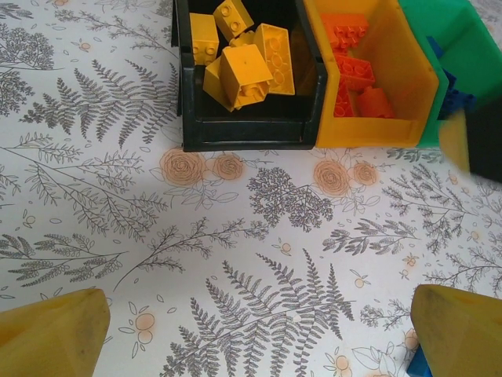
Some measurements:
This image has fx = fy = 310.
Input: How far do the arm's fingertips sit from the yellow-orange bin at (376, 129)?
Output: 9.9 inches.
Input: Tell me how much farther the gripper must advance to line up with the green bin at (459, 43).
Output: 14.0 inches.
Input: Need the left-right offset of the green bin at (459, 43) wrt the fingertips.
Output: 10.1 inches to the right.
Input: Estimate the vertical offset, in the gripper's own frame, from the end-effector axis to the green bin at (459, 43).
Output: 2.8 inches up.
